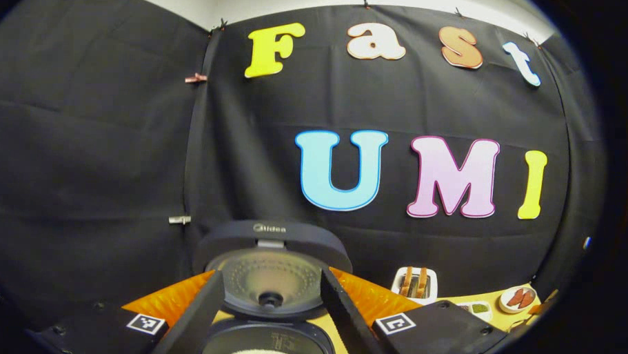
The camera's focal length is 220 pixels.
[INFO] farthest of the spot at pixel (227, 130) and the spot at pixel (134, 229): the spot at pixel (227, 130)
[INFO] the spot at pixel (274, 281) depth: 0.290m
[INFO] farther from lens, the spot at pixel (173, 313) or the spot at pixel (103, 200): the spot at pixel (103, 200)
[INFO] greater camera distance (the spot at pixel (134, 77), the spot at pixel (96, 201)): the spot at pixel (134, 77)
